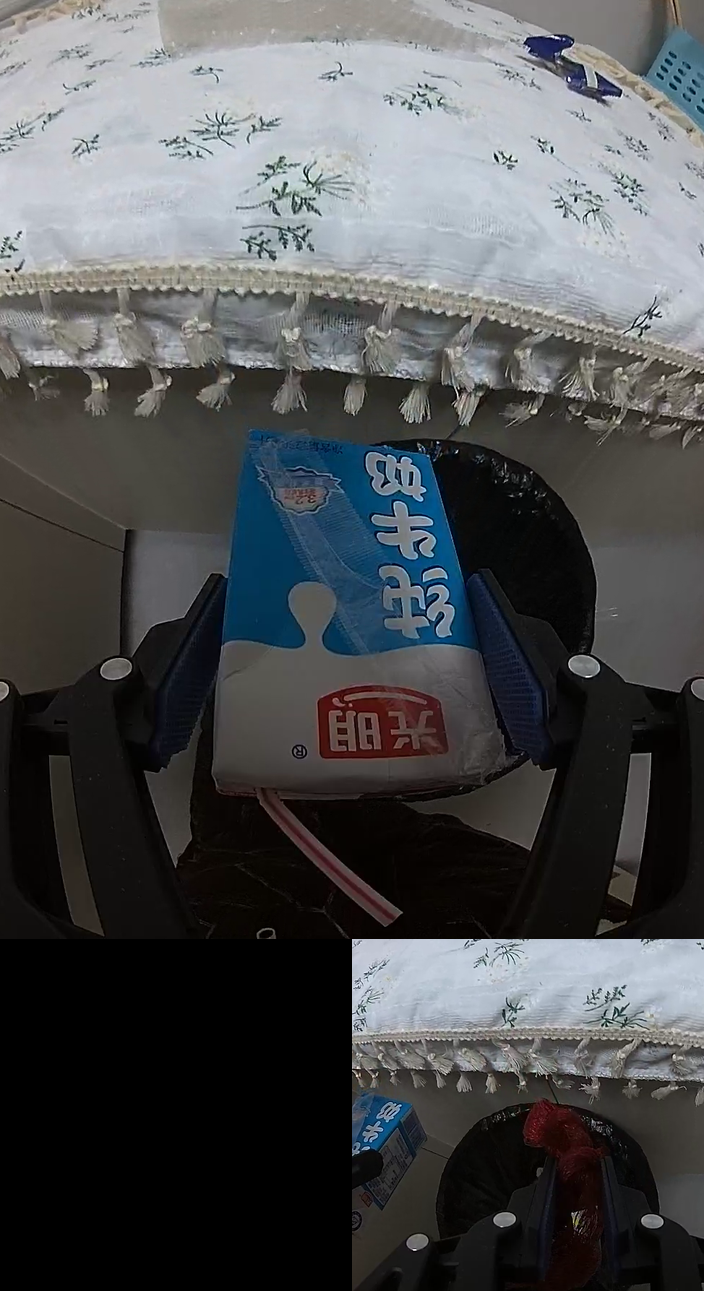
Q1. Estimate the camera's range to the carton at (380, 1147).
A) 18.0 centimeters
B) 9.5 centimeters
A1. A

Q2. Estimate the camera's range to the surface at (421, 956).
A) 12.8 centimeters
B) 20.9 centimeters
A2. B

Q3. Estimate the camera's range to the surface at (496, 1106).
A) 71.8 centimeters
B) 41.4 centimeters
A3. B

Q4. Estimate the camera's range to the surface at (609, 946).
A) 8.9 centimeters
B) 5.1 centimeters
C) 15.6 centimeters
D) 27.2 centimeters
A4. C

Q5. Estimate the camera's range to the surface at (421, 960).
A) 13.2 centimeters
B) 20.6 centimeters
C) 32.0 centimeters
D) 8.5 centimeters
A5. B

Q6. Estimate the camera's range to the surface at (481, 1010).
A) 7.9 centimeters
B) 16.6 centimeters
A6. B

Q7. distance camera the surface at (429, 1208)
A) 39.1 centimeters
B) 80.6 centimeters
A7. B

